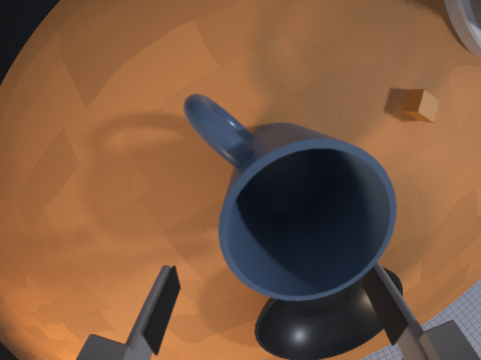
Compare the bowl at (320,324) with the block at (421,105): which one is closer to the camera?
the block
Is it more than 200 millimeters from the camera to the point at (171,116)?
no
The point at (244,47) or the point at (209,307), which one's closer?
the point at (244,47)
For this image, determine the depth of the mug at (296,205).
163 millimeters
In this picture, how far from the camera is the point at (23,66)?
138 millimeters
How much distance separates the camera from the point at (56,333)?
273 millimeters
How far does the camera sit from the point at (264,105)?
147 millimeters
Please tell me the depth of the point at (454,165) as seen from the camera.
150 millimeters
